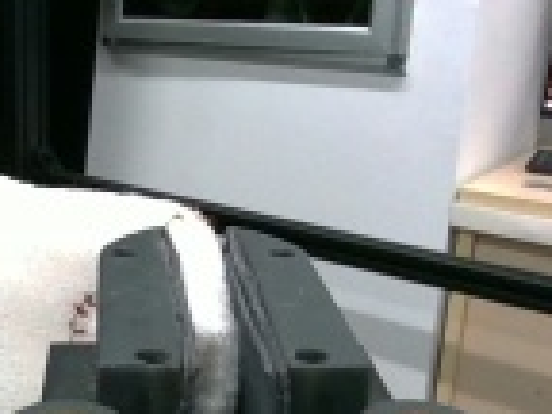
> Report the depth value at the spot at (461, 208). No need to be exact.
1.4 m
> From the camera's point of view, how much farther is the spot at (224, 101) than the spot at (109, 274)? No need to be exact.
1.5 m
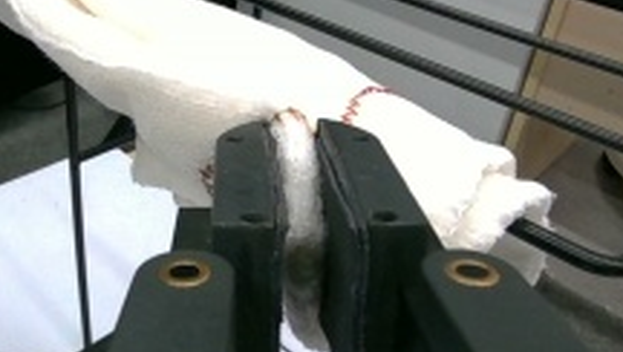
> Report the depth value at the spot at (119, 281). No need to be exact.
0.5 m
